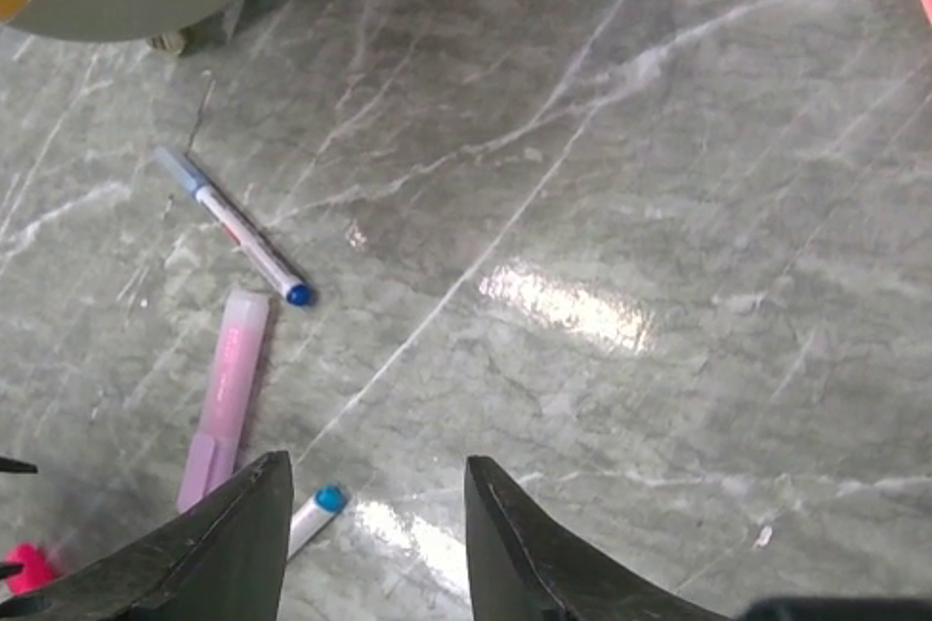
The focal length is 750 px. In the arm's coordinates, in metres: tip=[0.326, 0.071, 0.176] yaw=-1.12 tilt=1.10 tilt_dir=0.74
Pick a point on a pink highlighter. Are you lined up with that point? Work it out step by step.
Pink highlighter: pixel (243, 325)
Spot straight below the gripper: (595, 481)
Error right in the picture ≈ -0.166 m
Error up in the picture ≈ 0.076 m
Picture right, in the arm's axes = (cos(yaw), sin(yaw)) = (cos(-1.12), sin(-1.12)) = (0.436, -0.900)
Picture up, in the arm's axes = (-sin(yaw), cos(yaw)) = (0.900, 0.436)
Move = error right · picture right + error up · picture up = -0.166 · (0.436, -0.900) + 0.076 · (0.900, 0.436) = (-0.004, 0.183) m
New position = tip + move = (0.326, 0.071) + (-0.004, 0.183) = (0.322, 0.254) m
Distance to move = √((-0.004)² + 0.183²) = 0.183 m
Lined up (within 0.02 m)? 0.183 ≥ 0.02, so no
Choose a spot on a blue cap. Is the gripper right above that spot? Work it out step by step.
Blue cap: pixel (329, 497)
Spot straight below the gripper: (595, 481)
Error right in the picture ≈ -0.118 m
Error up in the picture ≈ -0.007 m
Picture right, in the arm's axes = (cos(yaw), sin(yaw)) = (cos(-1.12), sin(-1.12)) = (0.436, -0.900)
Picture up, in the arm's axes = (-sin(yaw), cos(yaw)) = (0.900, 0.436)
Move = error right · picture right + error up · picture up = -0.118 · (0.436, -0.900) + (-0.007) · (0.900, 0.436) = (-0.058, 0.103) m
New position = tip + move = (0.326, 0.071) + (-0.058, 0.103) = (0.268, 0.174) m
Distance to move = √((-0.058)² + 0.103²) = 0.118 m
Lined up (within 0.02 m)? 0.118 ≥ 0.02, so no
